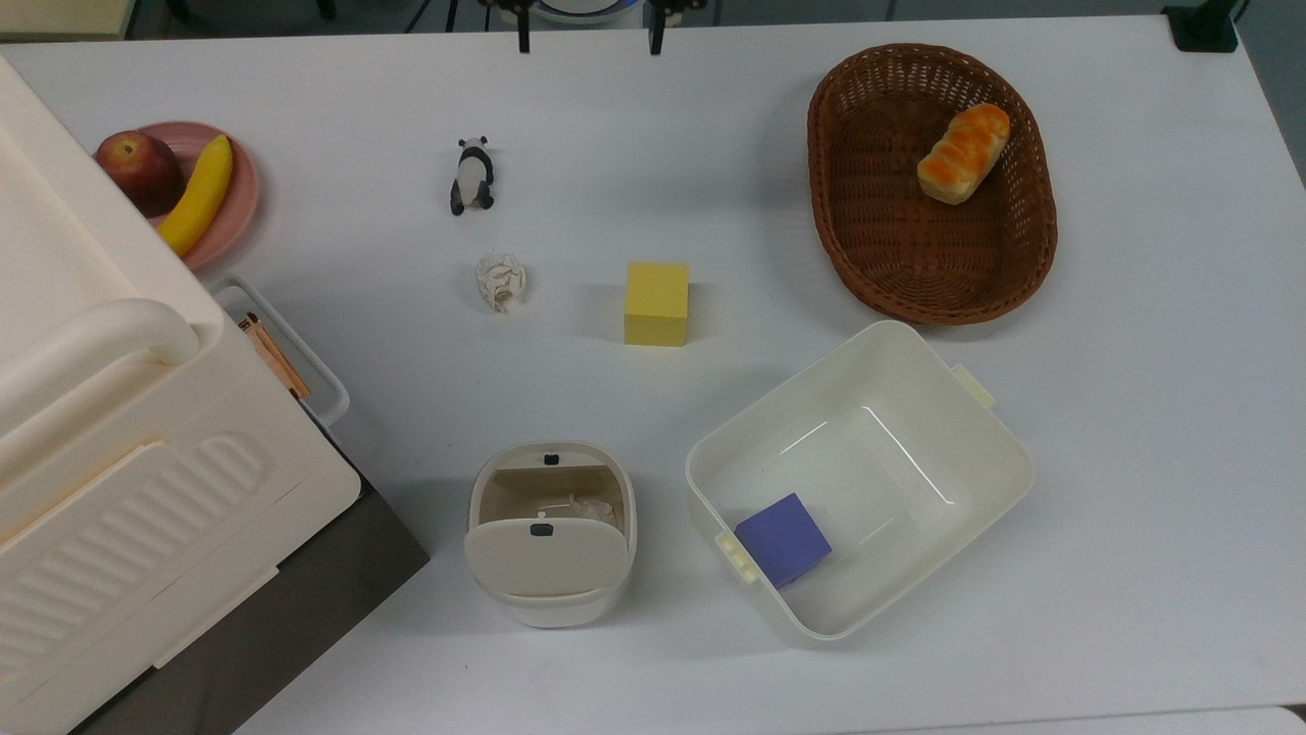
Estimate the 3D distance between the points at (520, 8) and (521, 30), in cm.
2.0
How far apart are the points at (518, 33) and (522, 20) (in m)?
0.02
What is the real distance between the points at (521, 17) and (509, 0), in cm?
1.7
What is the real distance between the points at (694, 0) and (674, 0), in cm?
1.4
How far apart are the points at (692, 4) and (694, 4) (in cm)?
0.1
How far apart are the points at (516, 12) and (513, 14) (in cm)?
0.3
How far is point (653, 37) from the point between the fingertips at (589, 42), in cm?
4.8
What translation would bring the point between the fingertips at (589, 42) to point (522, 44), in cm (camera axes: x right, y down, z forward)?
-4.5, 0.7, -1.6
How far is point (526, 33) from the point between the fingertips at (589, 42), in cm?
4.9
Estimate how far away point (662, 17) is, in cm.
61.8
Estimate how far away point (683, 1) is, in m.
0.61
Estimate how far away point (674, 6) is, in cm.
61.1
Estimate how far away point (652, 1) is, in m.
0.60
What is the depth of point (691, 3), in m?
0.61
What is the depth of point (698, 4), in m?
0.61
